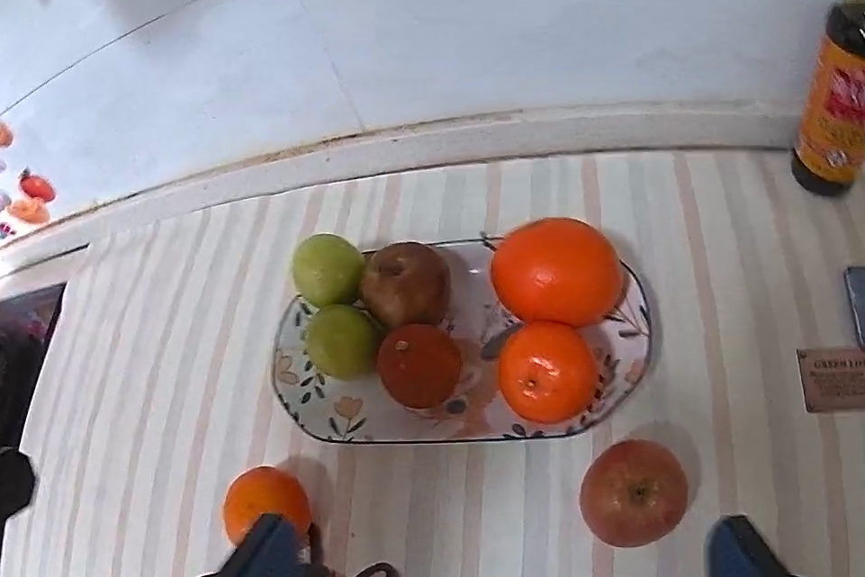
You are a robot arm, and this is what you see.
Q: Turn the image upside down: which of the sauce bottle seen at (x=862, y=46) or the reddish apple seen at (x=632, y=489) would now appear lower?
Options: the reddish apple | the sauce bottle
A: the sauce bottle
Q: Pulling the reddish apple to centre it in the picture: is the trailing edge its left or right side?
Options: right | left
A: right
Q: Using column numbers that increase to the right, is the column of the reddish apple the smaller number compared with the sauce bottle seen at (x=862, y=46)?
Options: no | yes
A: yes
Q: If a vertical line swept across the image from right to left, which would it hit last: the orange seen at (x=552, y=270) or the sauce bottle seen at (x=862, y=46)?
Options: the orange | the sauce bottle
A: the orange
